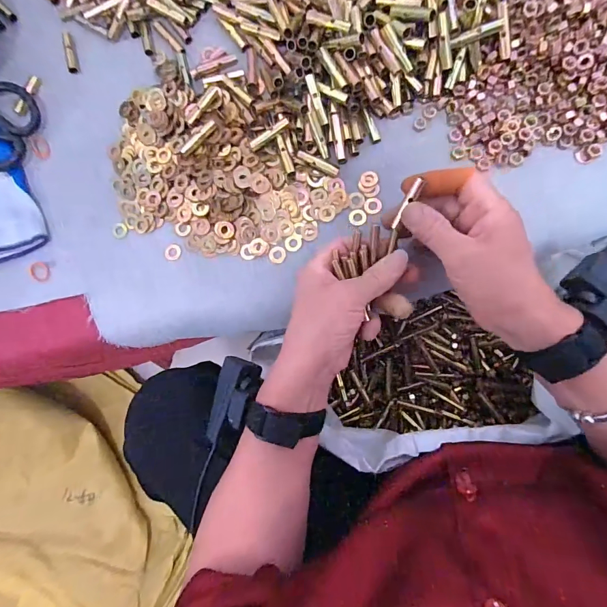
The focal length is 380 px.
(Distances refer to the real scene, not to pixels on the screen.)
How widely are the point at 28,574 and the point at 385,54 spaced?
94.9 centimetres

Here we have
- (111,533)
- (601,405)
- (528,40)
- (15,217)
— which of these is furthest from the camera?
(111,533)

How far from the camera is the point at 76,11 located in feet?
1.321

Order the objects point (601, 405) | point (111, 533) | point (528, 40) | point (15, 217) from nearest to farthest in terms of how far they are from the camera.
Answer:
point (601, 405) < point (528, 40) < point (15, 217) < point (111, 533)

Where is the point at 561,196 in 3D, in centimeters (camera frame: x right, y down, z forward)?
(24.2, -10.0, 36.5)

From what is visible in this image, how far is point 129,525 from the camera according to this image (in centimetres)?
69.5

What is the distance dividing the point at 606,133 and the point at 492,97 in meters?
0.104

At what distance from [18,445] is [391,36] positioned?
0.790 meters

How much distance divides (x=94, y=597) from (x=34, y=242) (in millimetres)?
661

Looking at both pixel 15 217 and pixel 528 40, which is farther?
pixel 15 217

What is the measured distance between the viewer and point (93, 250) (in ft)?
1.259

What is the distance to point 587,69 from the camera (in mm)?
346

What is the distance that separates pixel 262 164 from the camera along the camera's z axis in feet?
1.224

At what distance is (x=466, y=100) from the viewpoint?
0.369 metres

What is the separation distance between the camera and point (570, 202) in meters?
0.365

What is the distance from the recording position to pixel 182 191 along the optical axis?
0.374m

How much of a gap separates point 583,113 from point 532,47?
7.4 cm

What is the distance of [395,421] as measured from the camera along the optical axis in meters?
0.494

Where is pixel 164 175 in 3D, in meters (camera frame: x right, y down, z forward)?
(-0.138, -0.127, 0.382)

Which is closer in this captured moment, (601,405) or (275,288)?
(601,405)

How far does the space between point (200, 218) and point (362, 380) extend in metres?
0.290

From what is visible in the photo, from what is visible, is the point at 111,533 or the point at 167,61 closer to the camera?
the point at 167,61

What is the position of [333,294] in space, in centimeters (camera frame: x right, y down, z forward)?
(2.4, -0.7, 30.0)
